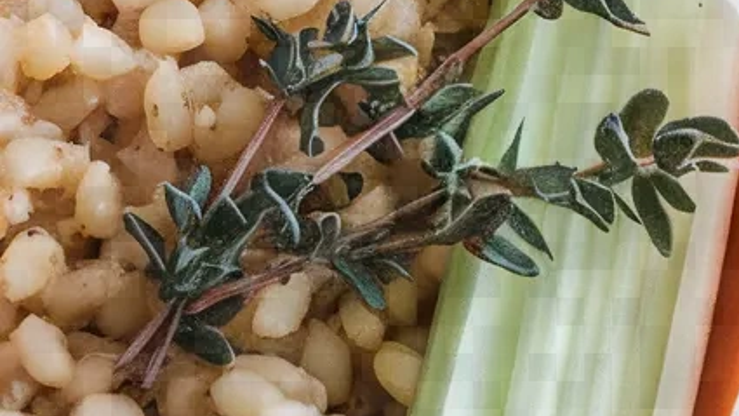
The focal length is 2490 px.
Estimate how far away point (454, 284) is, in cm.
27.1
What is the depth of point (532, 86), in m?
0.28
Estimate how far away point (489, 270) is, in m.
0.27
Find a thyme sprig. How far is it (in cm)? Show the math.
Position in the image: (390, 122)
Opposite edges: (145, 254), (724, 122)
Size in the image = √((724 - 145)² + (254 - 122)²) = 594 px
Actual size ≈ 6.2 cm
Distance = focal length · actual size / size in the image = 2490 · 6.2 / 594 = 26.0 cm
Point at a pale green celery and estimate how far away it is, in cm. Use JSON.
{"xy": [557, 333], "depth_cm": 26.9}
